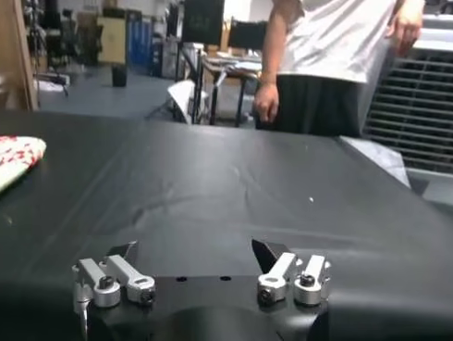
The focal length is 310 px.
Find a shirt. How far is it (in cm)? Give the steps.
Location: (335, 34)
Opposite edges: (288, 31), (379, 41)
Size in the image = sqrt((379 - 288)^2 + (41 - 31)^2) = 92 px
True size ≈ 27.6 cm
Distance from the camera = focal length * true size / size in the image = 310 * 27.6 / 92 = 93.0 cm
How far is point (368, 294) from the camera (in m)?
0.324
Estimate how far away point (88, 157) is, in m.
0.574
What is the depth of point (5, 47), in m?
1.506
